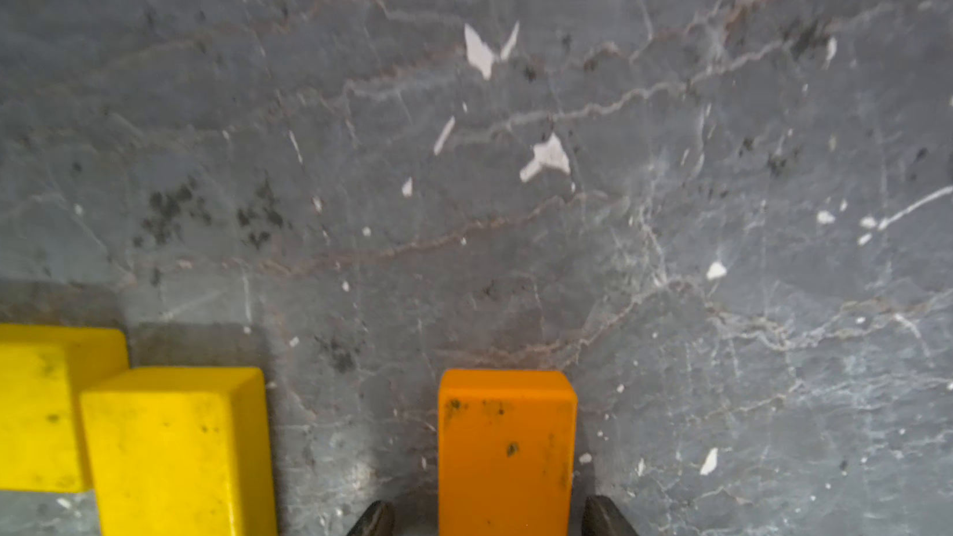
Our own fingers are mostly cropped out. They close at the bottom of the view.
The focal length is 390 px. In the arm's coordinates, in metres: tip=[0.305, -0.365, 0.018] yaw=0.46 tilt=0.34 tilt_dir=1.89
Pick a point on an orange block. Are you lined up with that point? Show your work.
Orange block: pixel (506, 435)
Spot straight below the gripper: (489, 529)
Error right in the picture ≈ 0.003 m
Error up in the picture ≈ 0.029 m
Picture right, in the arm's axes = (cos(yaw), sin(yaw)) = (cos(0.46), sin(0.46)) = (0.896, 0.444)
Picture up, in the arm's axes = (-sin(yaw), cos(yaw)) = (-0.444, 0.896)
Move = error right × picture right + error up × picture up = 0.003 × (0.896, 0.444) + 0.029 × (-0.444, 0.896) = (-0.010, 0.027) m
Goal = tip + move = (0.305, -0.365) + (-0.010, 0.027) = (0.295, -0.338) m
Length of the move = √((-0.010)² + 0.027²) = 0.029 m
Lined up (within 0.02 m)? 0.029 ≥ 0.02, so no
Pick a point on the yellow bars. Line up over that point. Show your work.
Yellow bars: pixel (180, 489)
Spot straight below the gripper: (489, 529)
Error right in the picture ≈ -0.064 m
Error up in the picture ≈ 0.018 m
Picture right, in the arm's axes = (cos(yaw), sin(yaw)) = (cos(0.46), sin(0.46)) = (0.896, 0.444)
Picture up, in the arm's axes = (-sin(yaw), cos(yaw)) = (-0.444, 0.896)
Move = error right × picture right + error up × picture up = -0.064 × (0.896, 0.444) + 0.018 × (-0.444, 0.896) = (-0.065, -0.012) m
Goal = tip + move = (0.305, -0.365) + (-0.065, -0.012) = (0.240, -0.377) m
Length of the move = √((-0.065)² + (-0.012)²) = 0.066 m
Already lined up (within 0.02 m)? 0.066 ≥ 0.02, so no
